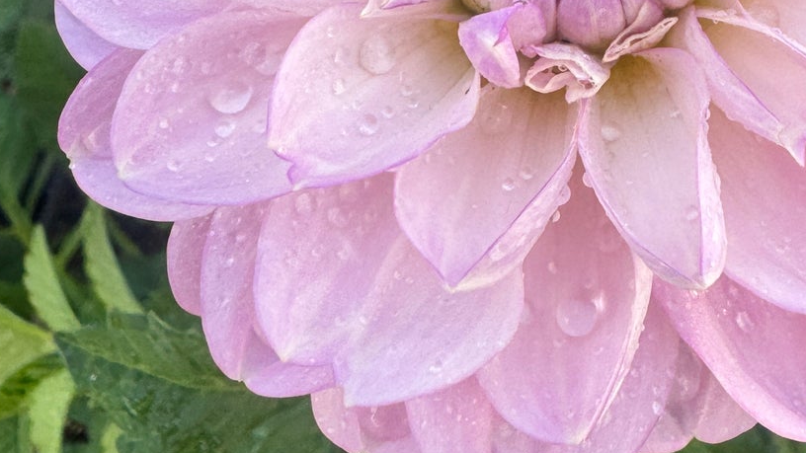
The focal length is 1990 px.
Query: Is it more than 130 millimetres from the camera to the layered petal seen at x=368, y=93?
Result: yes
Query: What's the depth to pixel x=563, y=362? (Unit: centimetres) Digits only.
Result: 25
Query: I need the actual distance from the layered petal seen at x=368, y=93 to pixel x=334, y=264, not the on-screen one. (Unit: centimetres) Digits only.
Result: 2
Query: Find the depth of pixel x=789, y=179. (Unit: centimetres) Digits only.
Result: 26
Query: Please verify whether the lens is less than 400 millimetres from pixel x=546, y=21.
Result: yes
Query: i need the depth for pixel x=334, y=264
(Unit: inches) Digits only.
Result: 10
